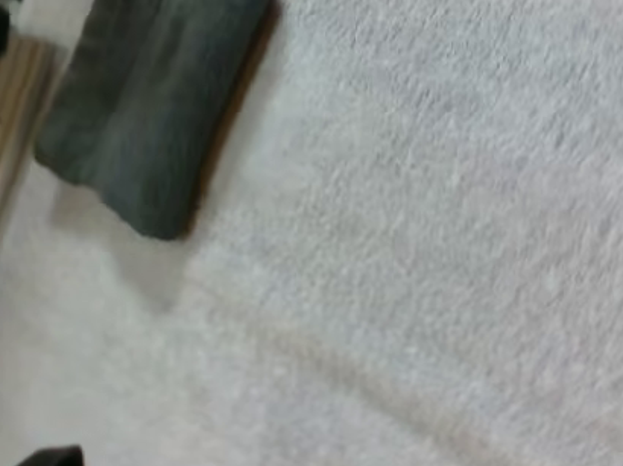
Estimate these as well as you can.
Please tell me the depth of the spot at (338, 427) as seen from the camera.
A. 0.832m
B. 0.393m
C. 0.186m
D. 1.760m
B.
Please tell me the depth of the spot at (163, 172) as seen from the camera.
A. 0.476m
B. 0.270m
A.
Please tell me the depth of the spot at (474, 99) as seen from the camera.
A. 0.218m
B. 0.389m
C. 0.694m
B.
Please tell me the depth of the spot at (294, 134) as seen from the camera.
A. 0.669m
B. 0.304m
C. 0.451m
C.
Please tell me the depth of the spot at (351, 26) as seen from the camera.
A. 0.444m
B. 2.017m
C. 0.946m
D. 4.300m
A.
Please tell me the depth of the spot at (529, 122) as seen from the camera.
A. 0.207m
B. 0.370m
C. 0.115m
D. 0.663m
B.
